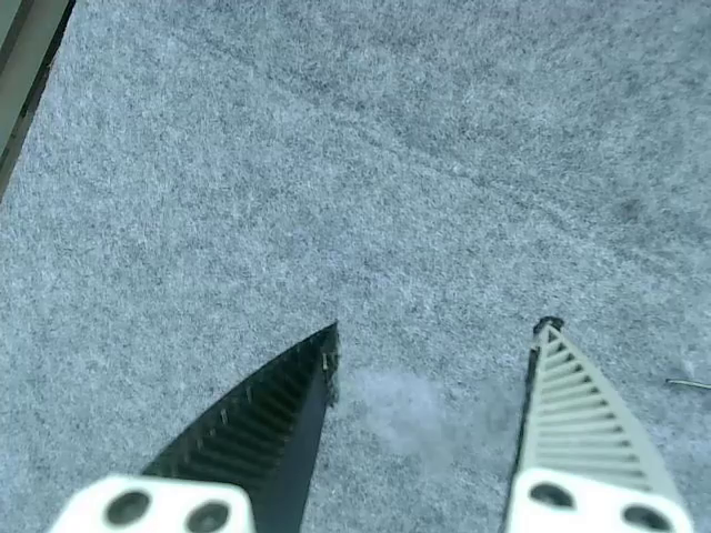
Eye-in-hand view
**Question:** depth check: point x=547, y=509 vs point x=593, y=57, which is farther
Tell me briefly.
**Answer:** Point x=593, y=57 is the farther one.

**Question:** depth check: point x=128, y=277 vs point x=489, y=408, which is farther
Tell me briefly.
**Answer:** Point x=128, y=277 is the farther one.

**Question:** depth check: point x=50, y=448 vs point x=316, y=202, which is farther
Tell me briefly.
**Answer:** Point x=50, y=448 is the farther one.

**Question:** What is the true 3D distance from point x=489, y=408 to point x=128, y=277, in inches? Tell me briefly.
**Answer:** approx 6.8 in

